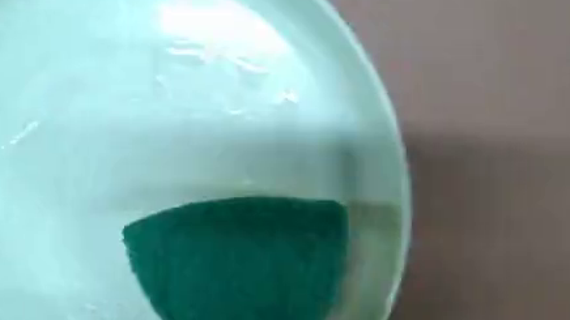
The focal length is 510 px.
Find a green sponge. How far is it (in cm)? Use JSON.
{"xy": [242, 272], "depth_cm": 13.1}
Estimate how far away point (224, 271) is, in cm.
13.1
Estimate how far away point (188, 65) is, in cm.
16.5
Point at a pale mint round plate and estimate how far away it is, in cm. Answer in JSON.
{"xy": [102, 65], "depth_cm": 16.8}
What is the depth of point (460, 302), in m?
0.176
